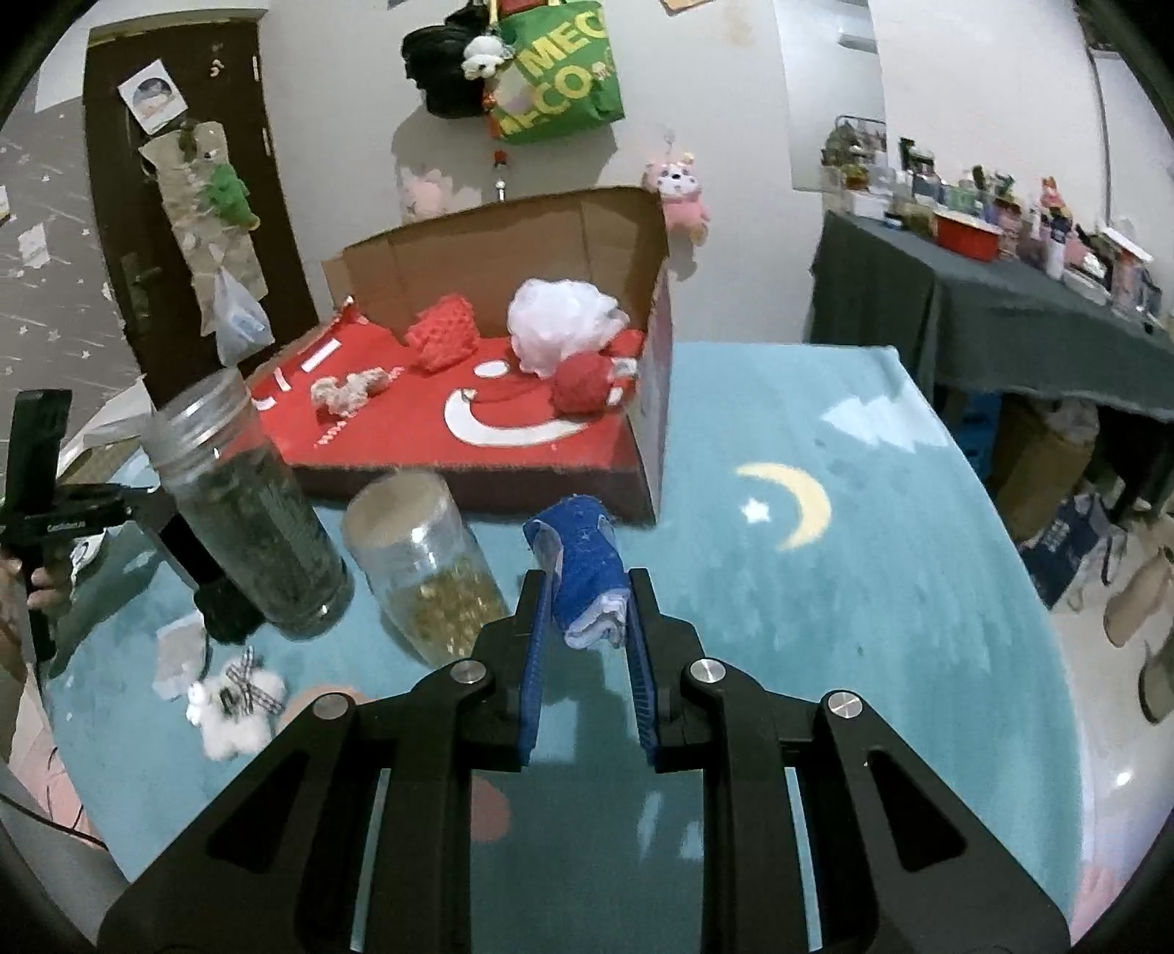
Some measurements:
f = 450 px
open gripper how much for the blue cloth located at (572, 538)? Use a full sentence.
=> To grasp the blue cloth located at (572, 538), the gripper must open about 1.8 centimeters.
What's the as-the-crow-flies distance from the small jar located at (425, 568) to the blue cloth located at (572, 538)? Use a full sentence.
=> A straight line from the small jar located at (425, 568) to the blue cloth located at (572, 538) would be 4.8 centimeters long.
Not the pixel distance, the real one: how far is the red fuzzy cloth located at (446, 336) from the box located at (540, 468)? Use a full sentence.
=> A straight line from the red fuzzy cloth located at (446, 336) to the box located at (540, 468) would be 25.1 centimeters long.
